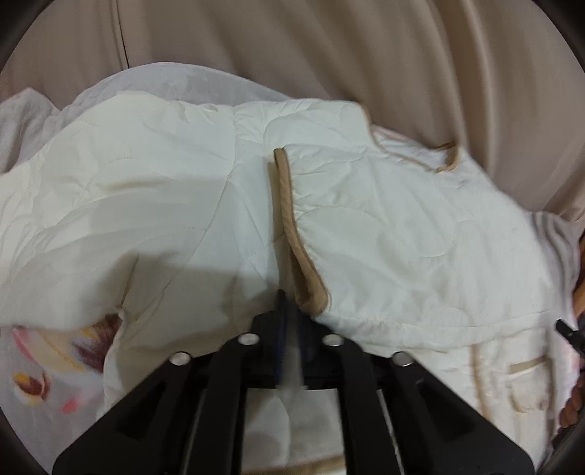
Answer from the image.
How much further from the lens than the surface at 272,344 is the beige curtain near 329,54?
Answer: 12.8 centimetres
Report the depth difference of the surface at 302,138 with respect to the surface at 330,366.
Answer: 12.2 centimetres
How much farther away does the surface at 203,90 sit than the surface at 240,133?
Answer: 3.1 centimetres
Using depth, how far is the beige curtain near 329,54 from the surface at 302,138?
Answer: 13.7 centimetres
